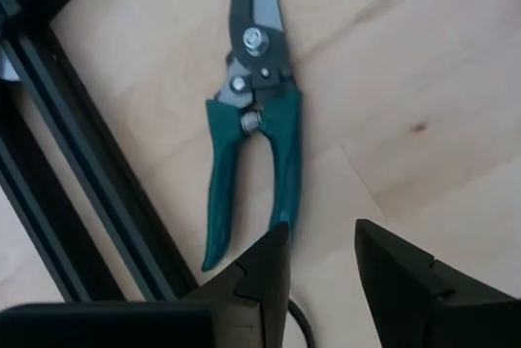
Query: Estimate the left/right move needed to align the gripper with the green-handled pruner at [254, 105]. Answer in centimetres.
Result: left by 2.9cm
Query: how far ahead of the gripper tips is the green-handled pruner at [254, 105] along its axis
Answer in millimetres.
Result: 64mm
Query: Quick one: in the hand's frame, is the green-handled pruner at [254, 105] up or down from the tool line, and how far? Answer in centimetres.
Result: up by 3.5cm
